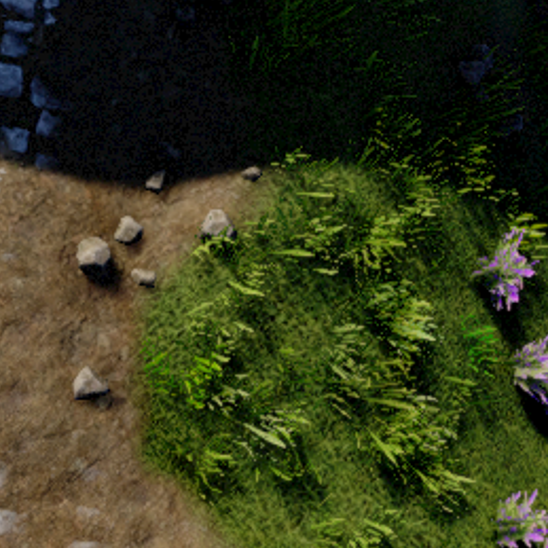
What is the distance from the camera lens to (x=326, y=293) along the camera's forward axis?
637 centimetres

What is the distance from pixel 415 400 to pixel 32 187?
3.76 meters

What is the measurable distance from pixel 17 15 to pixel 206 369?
10.9 feet

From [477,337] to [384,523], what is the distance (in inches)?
83.6

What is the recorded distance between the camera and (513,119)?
7897 mm

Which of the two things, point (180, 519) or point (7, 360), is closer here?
point (7, 360)

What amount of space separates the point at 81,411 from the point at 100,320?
75 centimetres

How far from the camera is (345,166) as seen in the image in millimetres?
6529

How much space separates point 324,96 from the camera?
6.48 meters

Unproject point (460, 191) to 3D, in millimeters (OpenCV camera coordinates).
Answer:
(1778, -835, 7122)

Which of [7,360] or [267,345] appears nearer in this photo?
[7,360]

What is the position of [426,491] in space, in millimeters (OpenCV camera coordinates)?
(1322, 1979, 6587)

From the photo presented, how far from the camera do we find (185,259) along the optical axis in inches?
231

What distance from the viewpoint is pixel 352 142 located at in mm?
6580

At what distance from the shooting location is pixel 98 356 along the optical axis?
211 inches

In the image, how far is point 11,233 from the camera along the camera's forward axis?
5058 millimetres

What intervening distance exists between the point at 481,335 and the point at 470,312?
0.91 feet

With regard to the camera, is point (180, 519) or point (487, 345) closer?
point (180, 519)

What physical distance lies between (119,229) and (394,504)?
3560mm

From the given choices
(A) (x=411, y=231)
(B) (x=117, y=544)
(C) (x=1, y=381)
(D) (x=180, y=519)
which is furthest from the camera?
(A) (x=411, y=231)

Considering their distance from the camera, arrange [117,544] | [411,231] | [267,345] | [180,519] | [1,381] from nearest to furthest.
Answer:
[1,381], [117,544], [180,519], [267,345], [411,231]

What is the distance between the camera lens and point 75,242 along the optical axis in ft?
17.6

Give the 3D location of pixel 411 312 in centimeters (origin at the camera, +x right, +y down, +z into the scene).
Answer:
(119, 33, 648)
